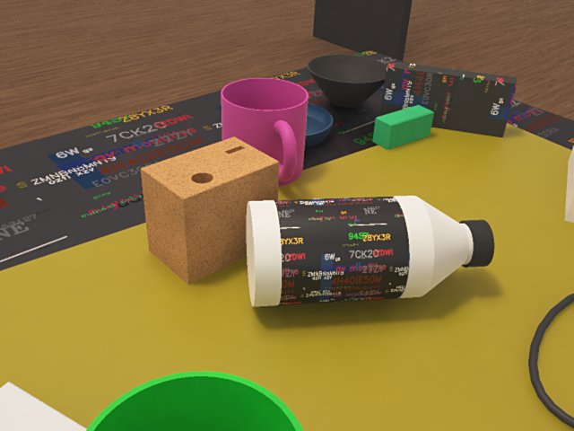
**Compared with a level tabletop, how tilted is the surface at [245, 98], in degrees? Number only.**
90

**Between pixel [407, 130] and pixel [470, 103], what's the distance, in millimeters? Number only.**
76

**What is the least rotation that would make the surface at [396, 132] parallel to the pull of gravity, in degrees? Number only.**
0

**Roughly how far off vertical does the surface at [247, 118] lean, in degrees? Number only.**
0

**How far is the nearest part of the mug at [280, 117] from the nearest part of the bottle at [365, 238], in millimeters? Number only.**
72

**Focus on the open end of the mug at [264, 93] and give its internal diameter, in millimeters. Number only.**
68

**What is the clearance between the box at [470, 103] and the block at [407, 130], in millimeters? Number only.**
10

